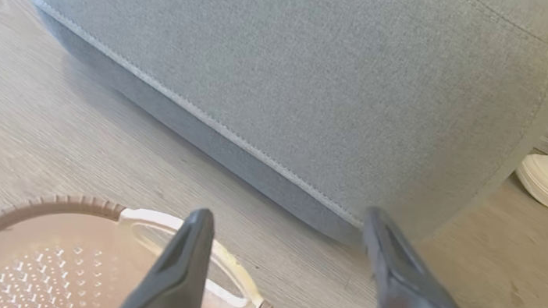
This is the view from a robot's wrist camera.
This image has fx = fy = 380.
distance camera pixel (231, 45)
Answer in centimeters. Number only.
34.9

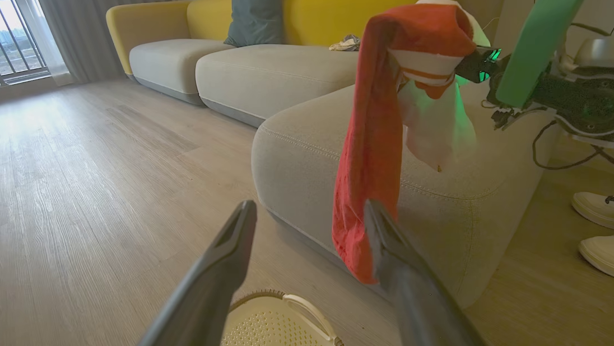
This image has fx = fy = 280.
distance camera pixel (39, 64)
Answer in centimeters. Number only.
264.0

